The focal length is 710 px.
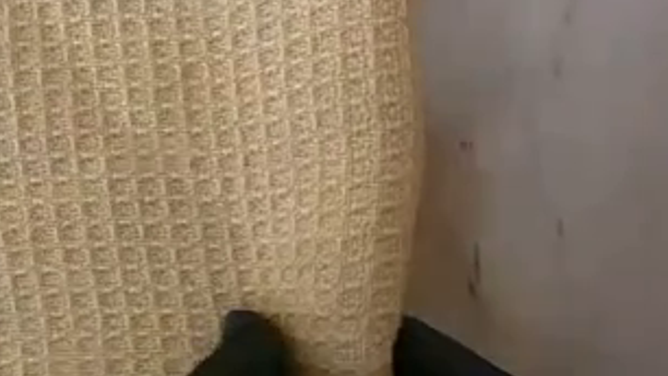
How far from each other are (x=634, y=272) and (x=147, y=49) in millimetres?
82

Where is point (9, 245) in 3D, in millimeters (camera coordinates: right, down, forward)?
(-52, 9, 109)

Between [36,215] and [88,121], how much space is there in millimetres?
17

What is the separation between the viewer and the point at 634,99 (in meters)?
0.111

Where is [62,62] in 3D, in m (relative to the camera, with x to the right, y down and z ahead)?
(-0.043, -0.020, 0.110)

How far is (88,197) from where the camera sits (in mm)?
109

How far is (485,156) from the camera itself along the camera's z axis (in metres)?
0.111

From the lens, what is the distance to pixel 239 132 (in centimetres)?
10.9

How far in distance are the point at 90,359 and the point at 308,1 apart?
0.214 feet

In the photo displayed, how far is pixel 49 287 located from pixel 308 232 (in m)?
0.043

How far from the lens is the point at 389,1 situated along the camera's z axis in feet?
0.339

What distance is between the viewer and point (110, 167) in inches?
4.30

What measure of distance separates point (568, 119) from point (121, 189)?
6.9 centimetres

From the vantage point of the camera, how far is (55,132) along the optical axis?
10.9 cm

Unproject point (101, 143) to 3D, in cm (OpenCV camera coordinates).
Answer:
(-3.7, -0.7, 10.9)

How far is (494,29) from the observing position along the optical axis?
111 mm

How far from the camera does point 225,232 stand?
109 mm
